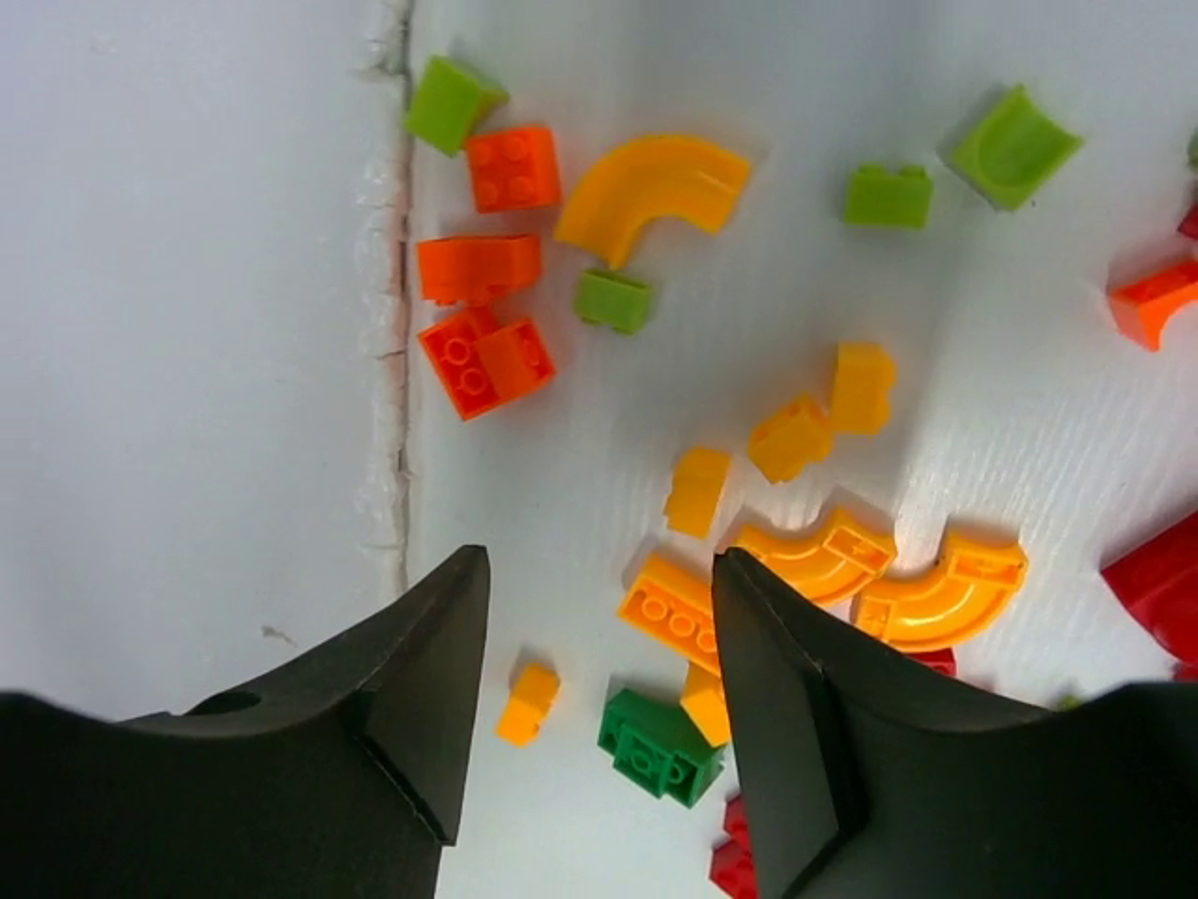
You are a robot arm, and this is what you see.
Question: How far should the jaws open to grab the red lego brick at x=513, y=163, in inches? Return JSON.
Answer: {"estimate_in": 0.7}

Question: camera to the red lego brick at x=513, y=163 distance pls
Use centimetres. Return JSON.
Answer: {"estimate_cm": 15.4}

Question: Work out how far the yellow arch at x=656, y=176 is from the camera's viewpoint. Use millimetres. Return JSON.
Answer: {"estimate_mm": 154}

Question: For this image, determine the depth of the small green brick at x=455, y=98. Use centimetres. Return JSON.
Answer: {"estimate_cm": 15.1}

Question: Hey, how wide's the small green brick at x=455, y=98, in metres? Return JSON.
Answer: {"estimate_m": 0.014}

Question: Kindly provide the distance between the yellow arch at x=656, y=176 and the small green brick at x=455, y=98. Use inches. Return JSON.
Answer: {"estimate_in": 1.7}

